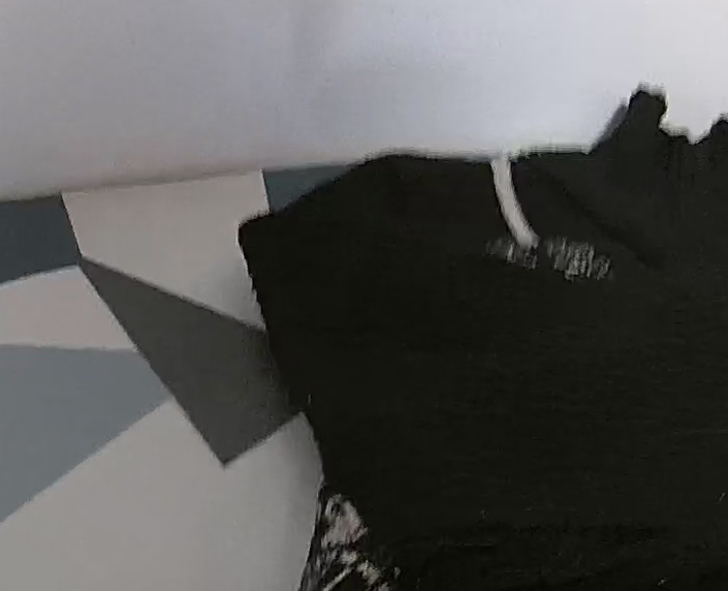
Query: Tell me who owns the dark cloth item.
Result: I can't tell from the photo who owns it.
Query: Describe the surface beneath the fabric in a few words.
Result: Geometric-patterned surface, possibly fabric
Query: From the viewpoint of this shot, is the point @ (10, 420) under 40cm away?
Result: Yes.
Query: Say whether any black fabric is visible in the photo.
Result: Yes, there is black fabric in the photo.
